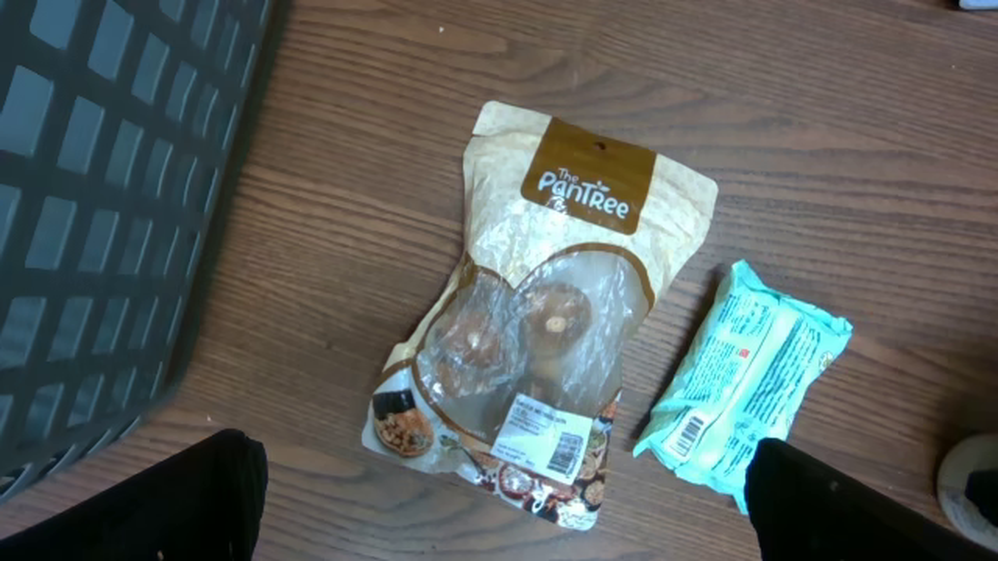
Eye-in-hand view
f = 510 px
Which lateral direction in the image, right or left, should the teal packet seen at (771, 340) be shifted to align with the gripper?
Options: right | left
left
in this photo, which way does the grey basket seen at (127, 70) have to slide to end up at the Pantree pouch seen at (587, 211): right or left?
Options: left | right
right
Toward the Pantree pouch seen at (587, 211) in the image: is the grey basket seen at (127, 70) moved up or down?
Options: up | down
down
The grey basket seen at (127, 70) stays put while the teal packet seen at (771, 340) is moved to it. Is that move closer to the camera or farther from the camera?
Options: farther | closer
closer
Is the grey basket seen at (127, 70) at a larger or smaller distance from the camera than the Pantree pouch seen at (587, 211)? Say farther or closer.
Options: farther | closer
closer
In the frame, which way do you look from the teal packet seen at (771, 340) to find the Pantree pouch seen at (587, 211): down or up?
Options: down | up
up
